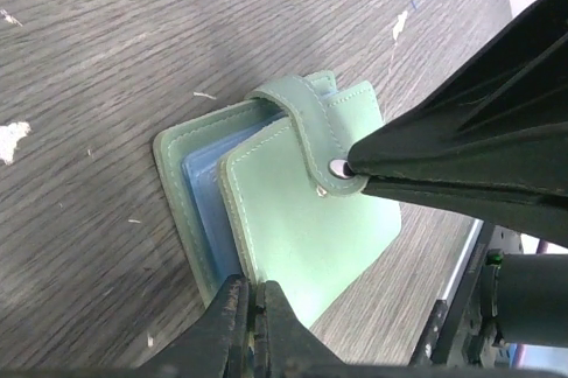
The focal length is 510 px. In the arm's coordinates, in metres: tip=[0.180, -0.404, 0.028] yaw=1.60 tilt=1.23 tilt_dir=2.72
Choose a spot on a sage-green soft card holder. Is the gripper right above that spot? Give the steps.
Sage-green soft card holder: pixel (313, 230)
Spot straight below the gripper: (248, 288)
Gap right in the picture ≈ 0.022 m
Gap up in the picture ≈ 0.018 m
Picture right, in the arm's axes = (cos(yaw), sin(yaw)) = (cos(1.60), sin(1.60)) = (-0.029, 1.000)
Picture up, in the arm's axes = (-sin(yaw), cos(yaw)) = (-1.000, -0.029)
Move = gap right × picture right + gap up × picture up = 0.022 × (-0.029, 1.000) + 0.018 × (-1.000, -0.029) = (-0.019, 0.021) m
Target = tip + move = (0.180, -0.404) + (-0.019, 0.021) = (0.161, -0.383) m
Length of the move = √((-0.019)² + 0.021²) = 0.028 m
Lined up (within 0.02 m)? 0.028 ≥ 0.02, so no
